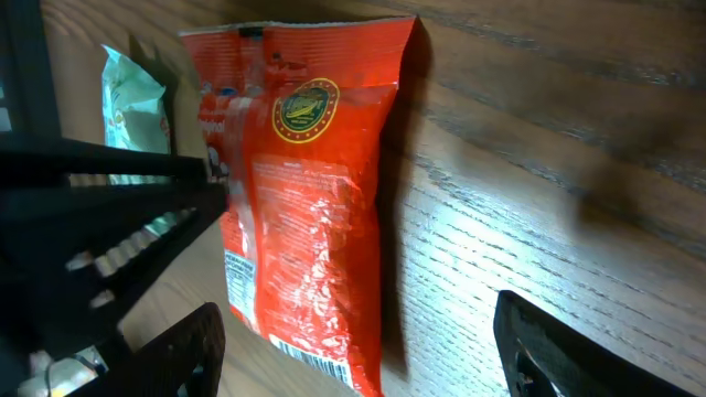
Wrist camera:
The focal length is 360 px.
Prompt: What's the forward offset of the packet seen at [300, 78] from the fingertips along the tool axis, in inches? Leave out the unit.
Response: 3.1

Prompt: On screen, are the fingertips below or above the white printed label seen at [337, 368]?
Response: above

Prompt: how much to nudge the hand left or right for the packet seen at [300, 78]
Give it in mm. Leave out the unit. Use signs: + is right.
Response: -20

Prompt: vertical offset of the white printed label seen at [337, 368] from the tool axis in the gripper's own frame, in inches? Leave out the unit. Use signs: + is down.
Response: 2.3

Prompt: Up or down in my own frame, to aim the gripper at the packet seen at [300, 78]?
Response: up

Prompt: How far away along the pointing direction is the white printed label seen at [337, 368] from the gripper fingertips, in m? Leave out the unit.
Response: 0.036

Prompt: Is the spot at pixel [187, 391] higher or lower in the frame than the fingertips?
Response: lower

